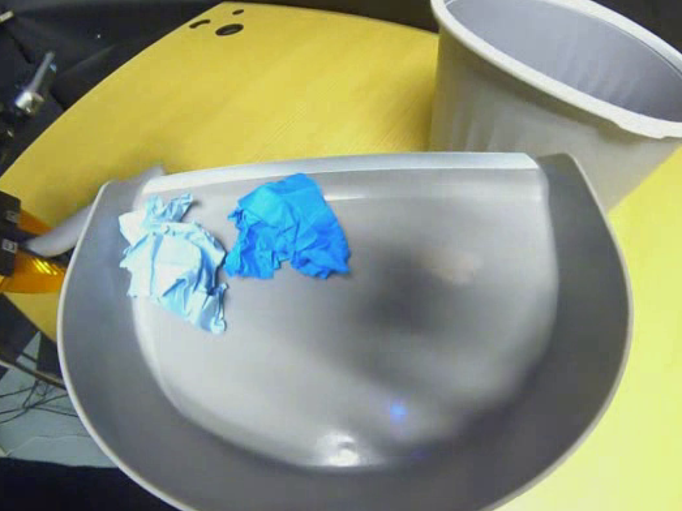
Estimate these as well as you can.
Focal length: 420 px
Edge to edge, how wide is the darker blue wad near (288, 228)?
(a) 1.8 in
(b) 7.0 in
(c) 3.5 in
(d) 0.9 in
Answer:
a
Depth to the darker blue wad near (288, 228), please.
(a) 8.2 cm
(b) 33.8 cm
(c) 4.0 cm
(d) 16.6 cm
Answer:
d
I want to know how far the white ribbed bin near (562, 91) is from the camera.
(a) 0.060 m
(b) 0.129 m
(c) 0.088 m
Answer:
b
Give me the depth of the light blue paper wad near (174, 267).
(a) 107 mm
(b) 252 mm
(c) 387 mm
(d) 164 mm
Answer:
d
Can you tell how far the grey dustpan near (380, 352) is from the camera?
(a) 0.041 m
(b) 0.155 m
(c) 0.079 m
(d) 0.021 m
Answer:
b
